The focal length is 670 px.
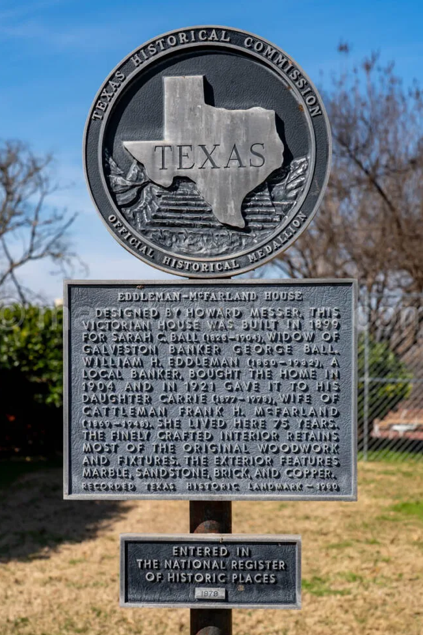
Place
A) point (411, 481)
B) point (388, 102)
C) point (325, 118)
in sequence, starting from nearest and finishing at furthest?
1. point (325, 118)
2. point (411, 481)
3. point (388, 102)

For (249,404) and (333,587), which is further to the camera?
(333,587)

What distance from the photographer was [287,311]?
3345 millimetres

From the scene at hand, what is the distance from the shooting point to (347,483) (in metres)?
3.30

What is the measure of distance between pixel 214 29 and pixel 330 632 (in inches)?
154

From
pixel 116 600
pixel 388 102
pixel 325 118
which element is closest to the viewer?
pixel 325 118

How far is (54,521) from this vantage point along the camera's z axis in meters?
7.43

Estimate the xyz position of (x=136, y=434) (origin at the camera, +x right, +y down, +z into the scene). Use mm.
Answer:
(-370, 577, 3341)

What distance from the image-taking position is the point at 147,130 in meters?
3.37

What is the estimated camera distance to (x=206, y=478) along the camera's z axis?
332cm

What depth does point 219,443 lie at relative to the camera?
3321mm

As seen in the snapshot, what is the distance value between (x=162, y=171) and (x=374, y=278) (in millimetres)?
12499

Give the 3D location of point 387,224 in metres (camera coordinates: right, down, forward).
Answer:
(3.89, -2.06, 14.90)

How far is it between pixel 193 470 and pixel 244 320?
30.6 inches

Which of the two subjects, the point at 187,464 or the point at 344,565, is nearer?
the point at 187,464

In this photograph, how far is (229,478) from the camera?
3308 mm

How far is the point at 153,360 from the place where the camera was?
3359 millimetres

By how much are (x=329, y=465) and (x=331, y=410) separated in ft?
0.88

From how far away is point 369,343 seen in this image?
1178cm

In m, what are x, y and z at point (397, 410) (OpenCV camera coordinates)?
(3.30, 1.65, 11.93)

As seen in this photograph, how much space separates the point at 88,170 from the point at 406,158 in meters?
13.1

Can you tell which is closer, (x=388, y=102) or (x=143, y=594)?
(x=143, y=594)

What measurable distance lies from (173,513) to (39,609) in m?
2.87
